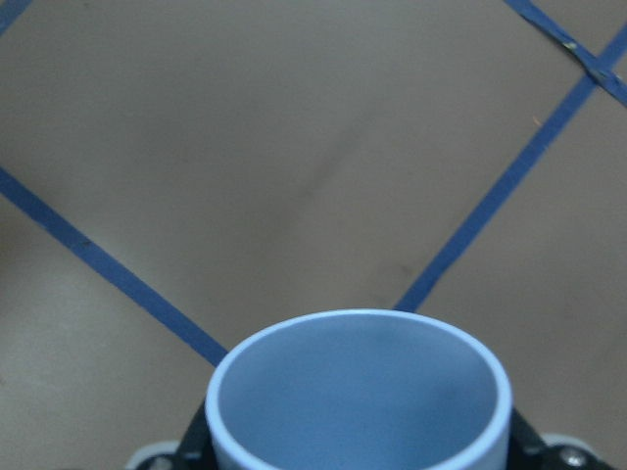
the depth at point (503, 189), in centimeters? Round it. Maybe 24 cm.
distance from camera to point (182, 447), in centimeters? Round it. The camera is 11 cm from point (182, 447).
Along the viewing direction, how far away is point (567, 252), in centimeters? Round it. The camera is 24 cm from point (567, 252).
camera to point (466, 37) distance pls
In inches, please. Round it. It's 9 in away.
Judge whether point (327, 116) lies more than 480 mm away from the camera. no
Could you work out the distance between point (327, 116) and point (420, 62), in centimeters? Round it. Straight line: 6 cm.
